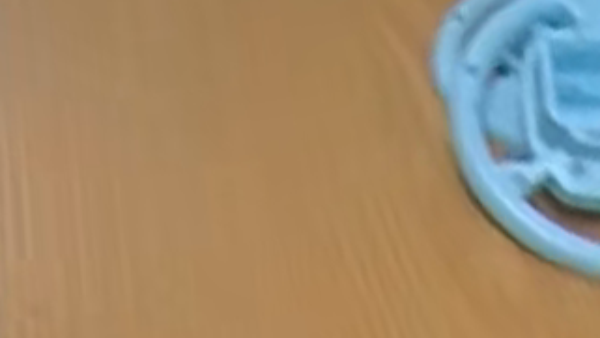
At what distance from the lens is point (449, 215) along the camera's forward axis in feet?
1.273

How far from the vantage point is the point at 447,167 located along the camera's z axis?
39.7 cm

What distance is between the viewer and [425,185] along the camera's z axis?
0.399m

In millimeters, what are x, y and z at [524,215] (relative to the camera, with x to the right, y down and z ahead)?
(64, 13, 390)

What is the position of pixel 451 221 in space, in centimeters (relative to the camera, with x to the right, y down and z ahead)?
(4.3, 1.5, 38.8)

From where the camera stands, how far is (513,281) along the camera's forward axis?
0.382 metres

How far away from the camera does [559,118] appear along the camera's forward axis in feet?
1.299

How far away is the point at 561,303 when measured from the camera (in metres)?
0.385

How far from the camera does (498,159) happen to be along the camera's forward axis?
1.326 feet

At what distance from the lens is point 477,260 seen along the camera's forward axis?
0.382m

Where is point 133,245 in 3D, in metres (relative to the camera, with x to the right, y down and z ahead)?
(-0.117, 0.054, 0.954)

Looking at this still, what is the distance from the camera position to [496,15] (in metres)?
0.435
